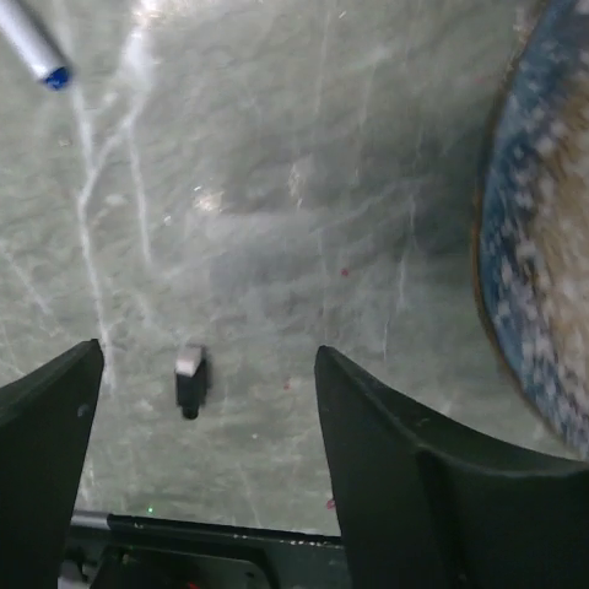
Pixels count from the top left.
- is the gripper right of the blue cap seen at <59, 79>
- Yes.
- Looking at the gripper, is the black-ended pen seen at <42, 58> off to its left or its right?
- Left.
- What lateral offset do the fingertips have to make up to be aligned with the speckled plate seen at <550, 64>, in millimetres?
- 84 millimetres to the right.
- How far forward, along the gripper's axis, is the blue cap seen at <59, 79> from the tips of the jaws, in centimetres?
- 9 centimetres.
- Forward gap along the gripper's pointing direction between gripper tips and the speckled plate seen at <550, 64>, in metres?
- 0.04 metres.
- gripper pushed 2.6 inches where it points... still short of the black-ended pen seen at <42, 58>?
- Yes.
